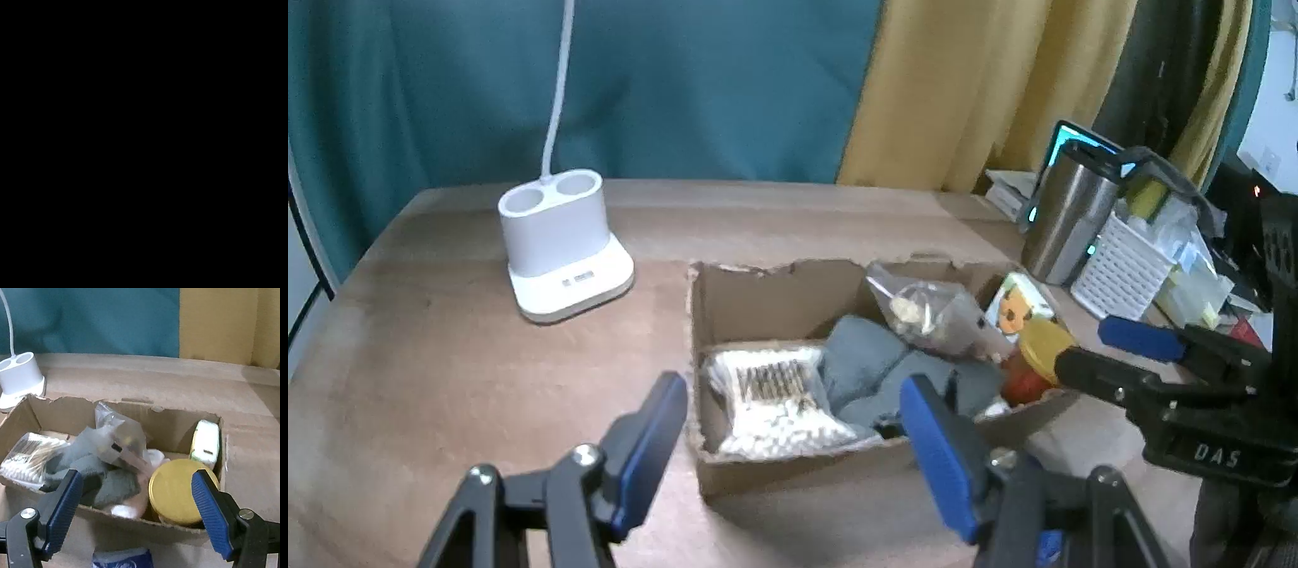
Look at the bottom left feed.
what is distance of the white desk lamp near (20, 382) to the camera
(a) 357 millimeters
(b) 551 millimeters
a
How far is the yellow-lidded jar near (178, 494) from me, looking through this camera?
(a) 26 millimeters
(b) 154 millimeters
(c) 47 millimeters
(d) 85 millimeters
b
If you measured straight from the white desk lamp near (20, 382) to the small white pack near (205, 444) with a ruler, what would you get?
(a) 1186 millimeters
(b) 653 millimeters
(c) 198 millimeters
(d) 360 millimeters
d
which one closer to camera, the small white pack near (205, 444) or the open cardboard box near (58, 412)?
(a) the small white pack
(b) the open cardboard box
a
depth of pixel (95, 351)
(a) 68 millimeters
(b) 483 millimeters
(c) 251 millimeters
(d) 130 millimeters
b
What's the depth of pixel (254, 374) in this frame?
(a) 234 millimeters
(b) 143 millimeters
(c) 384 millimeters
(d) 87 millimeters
c
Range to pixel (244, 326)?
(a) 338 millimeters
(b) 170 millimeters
a
